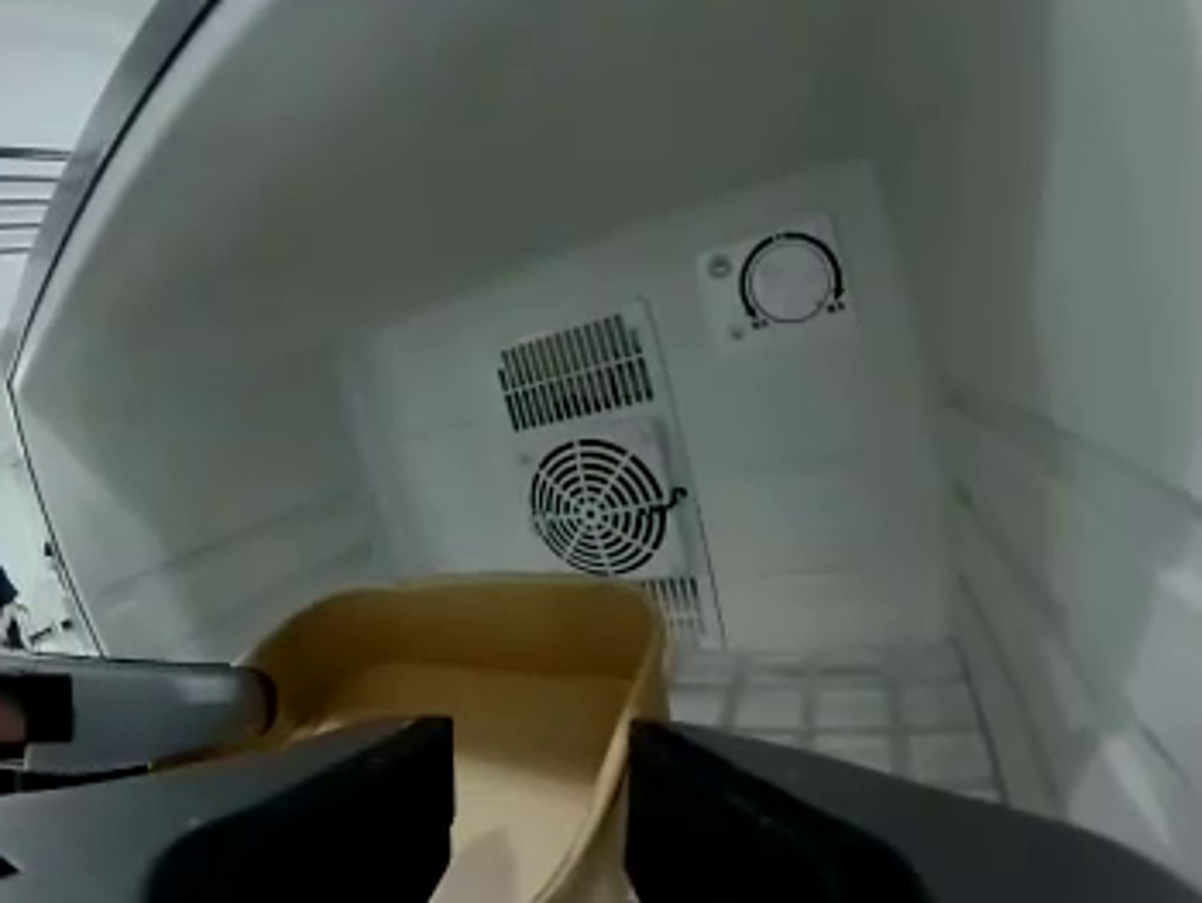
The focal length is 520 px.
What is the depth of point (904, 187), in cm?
14.9
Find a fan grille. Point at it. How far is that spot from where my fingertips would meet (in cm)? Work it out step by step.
Where the fingertips would meet: pixel (503, 714), depth ≈ 10.7 cm
Fan grille: pixel (595, 503), depth ≈ 27.6 cm
Forward = object depth - fingertip depth = 27.6 - 10.7 = 16.9 cm
Right of the fingertips ≈ 4.0 cm
Down from the fingertips ≈ -3.6 cm
Total distance = √(forward² + right² + down²) = √(16.9² + 4.0² + (-3.6)²) = 17.7 cm
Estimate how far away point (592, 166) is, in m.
0.17
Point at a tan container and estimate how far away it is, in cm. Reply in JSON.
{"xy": [582, 667], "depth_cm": 14.5}
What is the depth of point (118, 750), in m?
0.11
